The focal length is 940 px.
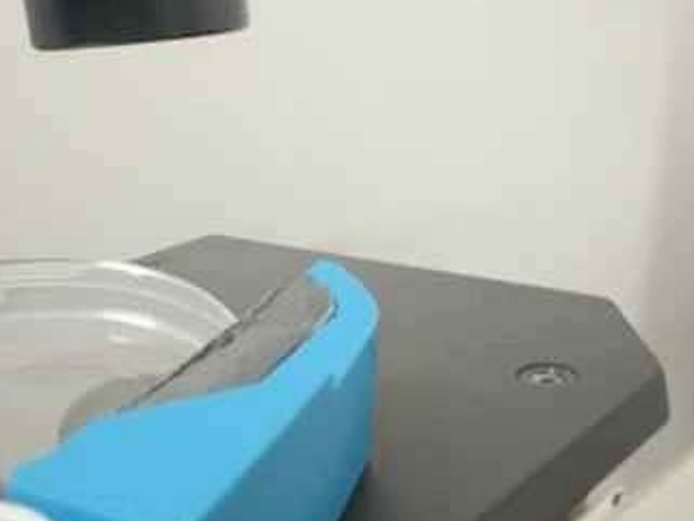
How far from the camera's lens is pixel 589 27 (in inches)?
15.46

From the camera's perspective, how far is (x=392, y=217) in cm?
46.7

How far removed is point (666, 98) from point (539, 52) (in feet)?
0.185

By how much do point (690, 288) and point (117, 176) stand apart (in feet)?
1.026

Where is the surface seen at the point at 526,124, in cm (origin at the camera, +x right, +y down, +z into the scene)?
(8.0, -6.1, 42.0)

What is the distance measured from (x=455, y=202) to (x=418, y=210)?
0.020 metres

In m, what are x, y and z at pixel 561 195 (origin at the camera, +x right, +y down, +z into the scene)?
(0.096, -0.029, 0.425)

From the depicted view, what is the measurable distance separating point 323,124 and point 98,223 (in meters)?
0.167

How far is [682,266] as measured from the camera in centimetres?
41.3

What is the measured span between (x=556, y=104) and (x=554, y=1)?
0.045 meters

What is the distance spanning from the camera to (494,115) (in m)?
0.425

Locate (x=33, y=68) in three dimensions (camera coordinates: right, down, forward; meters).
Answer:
(-0.184, -0.113, 0.544)

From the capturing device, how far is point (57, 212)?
567mm

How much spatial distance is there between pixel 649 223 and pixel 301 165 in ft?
0.565

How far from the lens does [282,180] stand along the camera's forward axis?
0.489 meters

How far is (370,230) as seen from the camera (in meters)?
0.475

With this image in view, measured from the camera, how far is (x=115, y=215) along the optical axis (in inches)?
21.53

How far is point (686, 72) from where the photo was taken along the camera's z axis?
15.06 inches
